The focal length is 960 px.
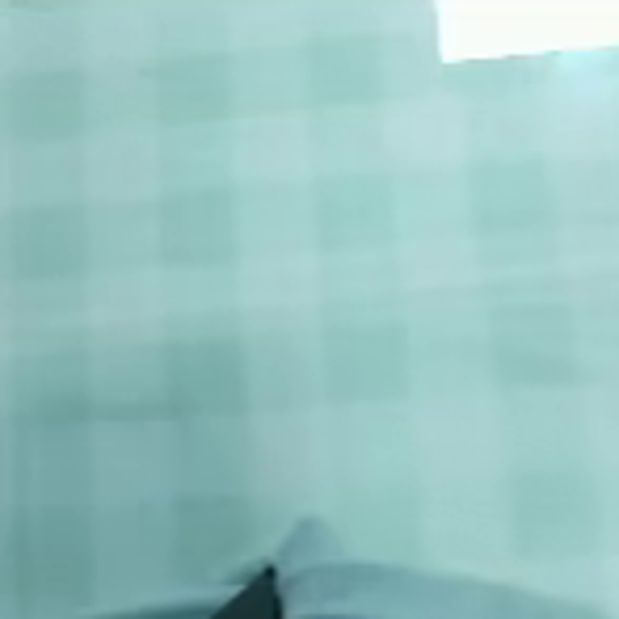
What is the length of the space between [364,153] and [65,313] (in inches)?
7.07

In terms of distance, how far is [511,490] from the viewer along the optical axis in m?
0.460

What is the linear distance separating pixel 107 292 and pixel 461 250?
184 mm

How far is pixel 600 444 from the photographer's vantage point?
463 mm

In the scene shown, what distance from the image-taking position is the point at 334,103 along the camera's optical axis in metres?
0.536

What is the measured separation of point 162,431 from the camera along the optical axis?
480 millimetres

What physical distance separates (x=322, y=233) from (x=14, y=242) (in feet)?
0.542

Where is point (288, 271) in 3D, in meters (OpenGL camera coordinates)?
(-0.011, 0.020, -0.506)

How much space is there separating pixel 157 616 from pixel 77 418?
0.355ft

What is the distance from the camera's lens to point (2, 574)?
0.462m

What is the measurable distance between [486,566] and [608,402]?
0.099 meters

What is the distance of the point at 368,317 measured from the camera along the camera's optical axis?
49.4 cm

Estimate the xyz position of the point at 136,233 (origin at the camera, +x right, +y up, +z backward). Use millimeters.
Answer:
(-92, 40, -519)

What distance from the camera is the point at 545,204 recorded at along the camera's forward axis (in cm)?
50.4

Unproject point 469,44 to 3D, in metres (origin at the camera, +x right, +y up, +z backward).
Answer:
(0.085, 0.140, -0.534)

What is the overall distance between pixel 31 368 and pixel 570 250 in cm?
28.1

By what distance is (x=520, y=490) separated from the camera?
1.507 ft

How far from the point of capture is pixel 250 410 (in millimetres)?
480
